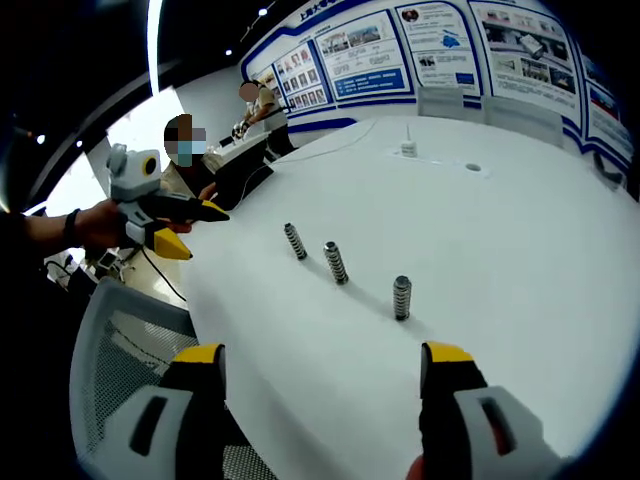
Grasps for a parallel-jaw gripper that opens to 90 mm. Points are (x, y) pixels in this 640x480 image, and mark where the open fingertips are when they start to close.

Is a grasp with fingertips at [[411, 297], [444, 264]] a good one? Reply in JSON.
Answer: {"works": false, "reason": "finger_hits_object"}

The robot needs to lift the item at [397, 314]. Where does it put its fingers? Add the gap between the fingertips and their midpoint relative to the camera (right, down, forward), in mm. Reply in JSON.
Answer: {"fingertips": [[382, 301], [421, 300]], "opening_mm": 37, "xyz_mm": [71, 49, 178]}

